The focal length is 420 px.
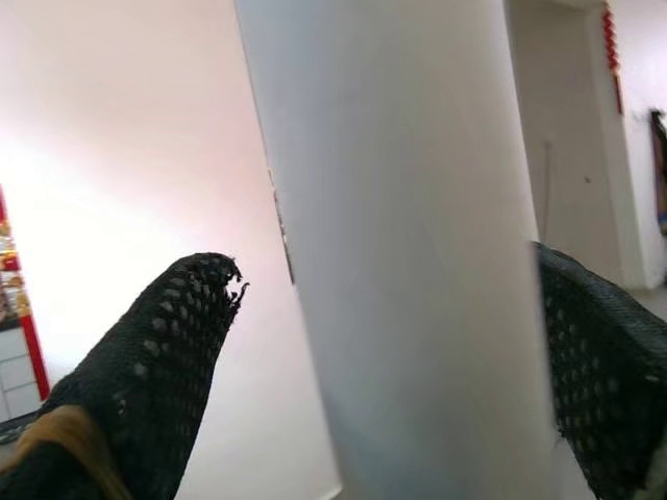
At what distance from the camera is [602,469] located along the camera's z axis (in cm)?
6.4

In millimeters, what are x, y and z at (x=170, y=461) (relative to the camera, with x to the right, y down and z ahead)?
(-25, 33, 63)

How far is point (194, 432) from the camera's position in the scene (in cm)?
7.1

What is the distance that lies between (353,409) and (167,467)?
2.9 centimetres

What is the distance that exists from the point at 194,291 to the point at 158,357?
1.7cm

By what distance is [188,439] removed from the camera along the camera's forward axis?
0.222 ft

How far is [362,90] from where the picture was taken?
60mm

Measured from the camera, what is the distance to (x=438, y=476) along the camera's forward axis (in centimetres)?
6.5

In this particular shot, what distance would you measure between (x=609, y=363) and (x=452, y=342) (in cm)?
2.3

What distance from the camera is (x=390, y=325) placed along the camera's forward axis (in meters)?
0.062

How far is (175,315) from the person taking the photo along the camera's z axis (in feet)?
0.232

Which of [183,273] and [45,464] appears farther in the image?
[183,273]

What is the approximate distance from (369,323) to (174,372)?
0.104 feet

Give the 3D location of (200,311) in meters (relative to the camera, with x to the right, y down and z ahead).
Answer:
(-0.025, 0.012, 0.077)

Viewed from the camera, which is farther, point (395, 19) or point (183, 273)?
point (183, 273)

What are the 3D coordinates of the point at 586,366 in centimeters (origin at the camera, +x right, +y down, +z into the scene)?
(3.9, 1.9, 6.6)

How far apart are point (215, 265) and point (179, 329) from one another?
0.020 metres

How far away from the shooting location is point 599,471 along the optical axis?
2.51 inches

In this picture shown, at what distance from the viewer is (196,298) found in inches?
3.06
